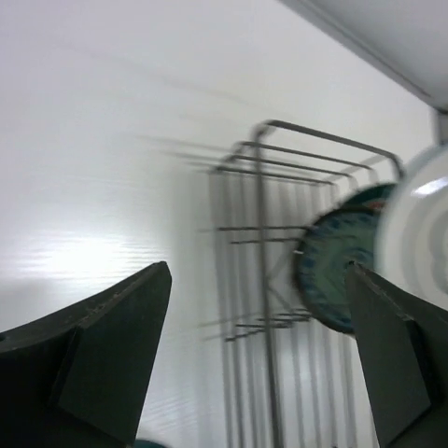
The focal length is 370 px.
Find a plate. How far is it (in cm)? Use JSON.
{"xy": [340, 238], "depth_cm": 44.1}
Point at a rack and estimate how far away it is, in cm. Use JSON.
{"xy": [286, 363], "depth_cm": 43.2}
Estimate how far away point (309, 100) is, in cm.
52.1
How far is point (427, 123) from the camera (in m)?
0.828
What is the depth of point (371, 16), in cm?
63.6
